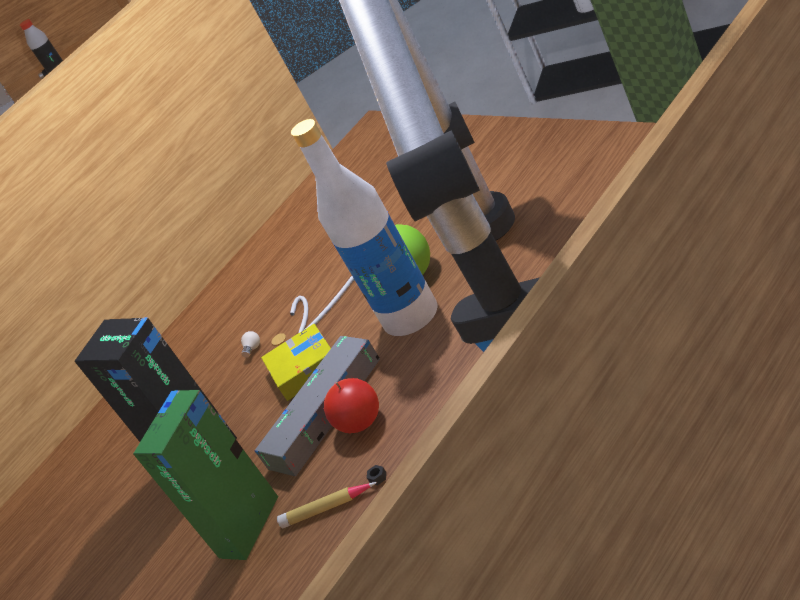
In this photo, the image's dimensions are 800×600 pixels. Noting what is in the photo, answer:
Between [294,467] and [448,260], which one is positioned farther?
[448,260]

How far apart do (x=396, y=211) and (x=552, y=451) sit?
0.804 m

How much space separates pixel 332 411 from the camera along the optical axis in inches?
56.72

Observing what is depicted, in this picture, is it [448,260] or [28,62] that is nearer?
[448,260]

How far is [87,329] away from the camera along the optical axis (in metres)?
1.914

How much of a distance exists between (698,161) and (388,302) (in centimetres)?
50.3

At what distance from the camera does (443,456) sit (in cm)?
93.9

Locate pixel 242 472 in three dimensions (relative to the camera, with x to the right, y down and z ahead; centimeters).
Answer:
(-17.5, 19.1, 139.4)

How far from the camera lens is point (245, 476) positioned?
1398 mm

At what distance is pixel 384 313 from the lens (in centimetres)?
155.3

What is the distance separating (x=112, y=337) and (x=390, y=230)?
0.347 meters

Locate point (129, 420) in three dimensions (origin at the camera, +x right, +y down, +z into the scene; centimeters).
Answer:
(-32.1, 14.3, 148.9)

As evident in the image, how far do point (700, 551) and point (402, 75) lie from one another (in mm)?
551

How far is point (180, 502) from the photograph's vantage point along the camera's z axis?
4.420ft

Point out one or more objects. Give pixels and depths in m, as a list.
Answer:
- marker [321,505]: 1.387 m
- box [207,474]: 1.345 m

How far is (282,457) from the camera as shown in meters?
1.440

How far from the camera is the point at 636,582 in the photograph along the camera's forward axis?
1.164m

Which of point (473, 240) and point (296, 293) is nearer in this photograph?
point (473, 240)
